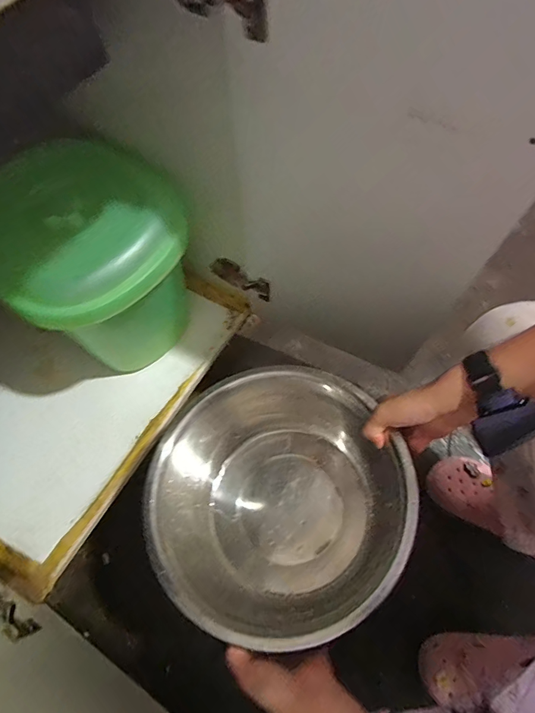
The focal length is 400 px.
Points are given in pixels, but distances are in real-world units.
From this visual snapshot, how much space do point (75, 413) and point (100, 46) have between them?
1.736 feet

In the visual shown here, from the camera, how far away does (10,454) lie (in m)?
0.648

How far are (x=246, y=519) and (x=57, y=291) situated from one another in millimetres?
370

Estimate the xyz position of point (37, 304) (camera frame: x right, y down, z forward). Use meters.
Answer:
(-0.261, -0.059, 0.459)

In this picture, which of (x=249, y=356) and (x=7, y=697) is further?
(x=249, y=356)

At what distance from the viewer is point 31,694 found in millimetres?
404

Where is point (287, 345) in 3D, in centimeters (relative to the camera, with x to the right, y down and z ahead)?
(4.2, -2.3, 85.9)

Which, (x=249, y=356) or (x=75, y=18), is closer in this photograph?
(x=75, y=18)

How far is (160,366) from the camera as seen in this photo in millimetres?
713

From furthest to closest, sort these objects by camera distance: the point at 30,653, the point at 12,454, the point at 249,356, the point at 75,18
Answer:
the point at 249,356, the point at 12,454, the point at 30,653, the point at 75,18

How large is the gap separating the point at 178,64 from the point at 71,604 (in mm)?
766

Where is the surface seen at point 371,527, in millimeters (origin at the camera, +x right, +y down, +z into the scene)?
(127, 210, 494)

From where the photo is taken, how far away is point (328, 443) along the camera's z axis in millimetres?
562

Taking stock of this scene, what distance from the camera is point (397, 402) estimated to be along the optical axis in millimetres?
435

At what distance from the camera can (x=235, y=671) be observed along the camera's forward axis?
14.85 inches

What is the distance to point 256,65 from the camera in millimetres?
419

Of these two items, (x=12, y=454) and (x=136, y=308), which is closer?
(x=136, y=308)

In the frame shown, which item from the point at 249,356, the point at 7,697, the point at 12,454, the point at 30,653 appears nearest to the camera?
the point at 7,697

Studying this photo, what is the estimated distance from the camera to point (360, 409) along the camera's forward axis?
0.472 m

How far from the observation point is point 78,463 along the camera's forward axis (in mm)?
661

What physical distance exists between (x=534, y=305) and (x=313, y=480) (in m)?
0.342

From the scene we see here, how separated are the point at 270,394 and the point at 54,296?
0.297 metres

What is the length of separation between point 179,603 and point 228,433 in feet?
0.717
